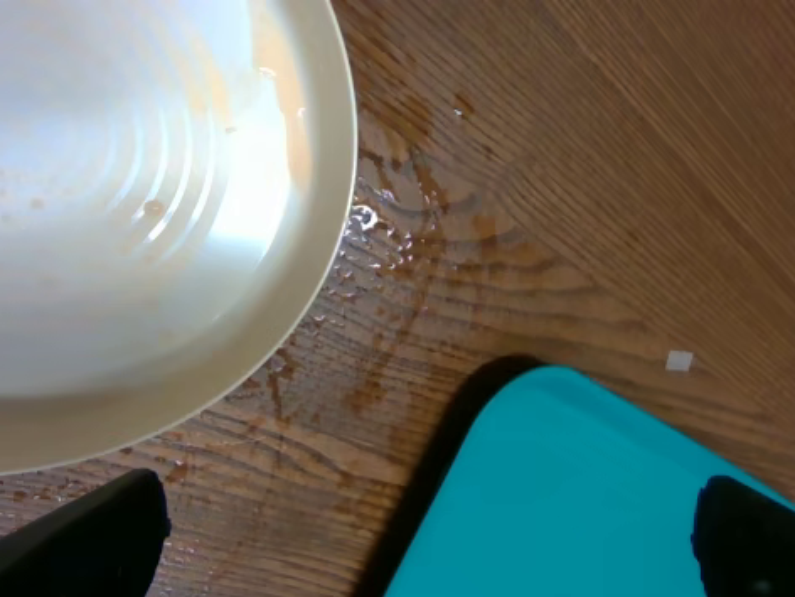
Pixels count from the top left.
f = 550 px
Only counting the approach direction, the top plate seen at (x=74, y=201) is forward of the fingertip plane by 92 mm.
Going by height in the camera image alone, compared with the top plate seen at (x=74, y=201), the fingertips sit lower.
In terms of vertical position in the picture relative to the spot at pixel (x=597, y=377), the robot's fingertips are further down.
